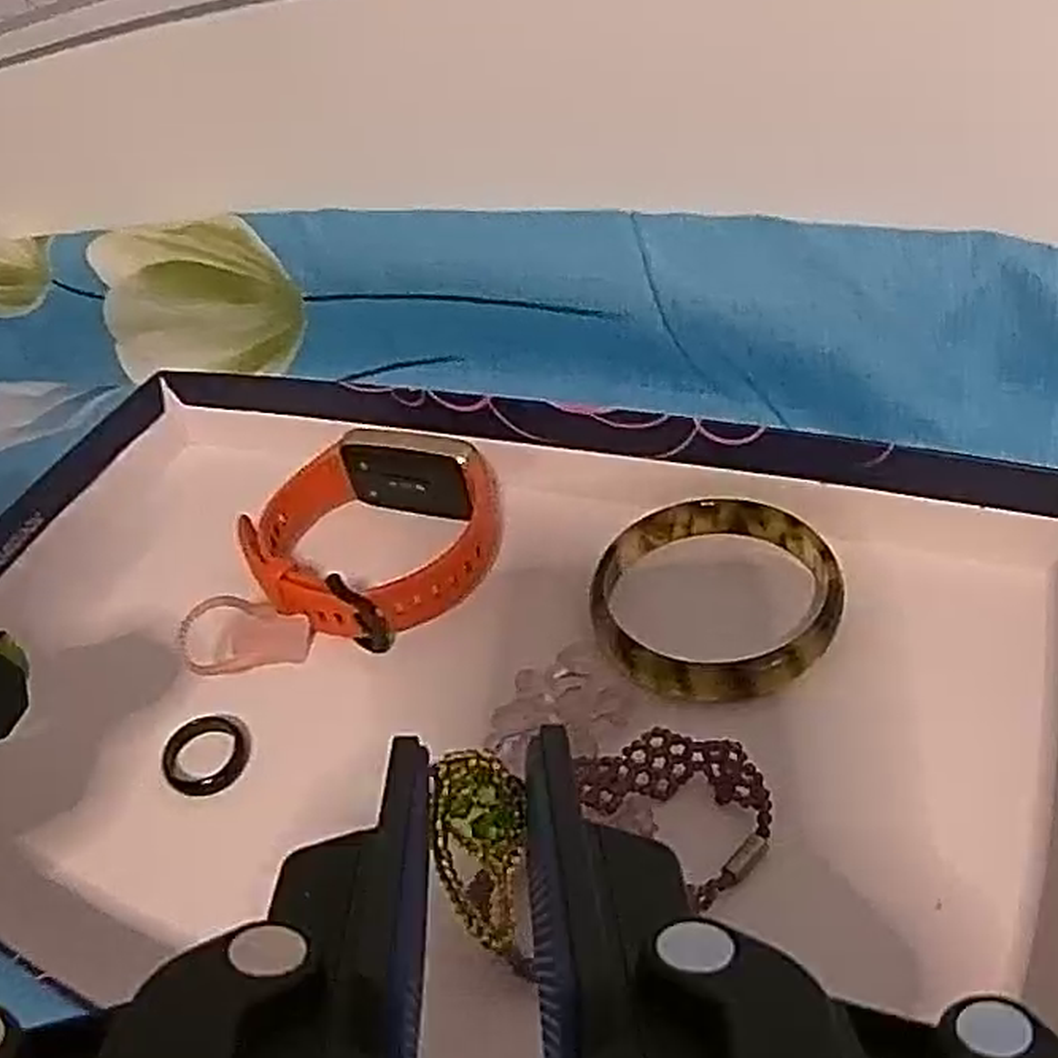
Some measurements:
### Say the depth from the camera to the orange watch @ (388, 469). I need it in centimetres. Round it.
27 cm

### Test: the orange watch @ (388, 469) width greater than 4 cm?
Yes

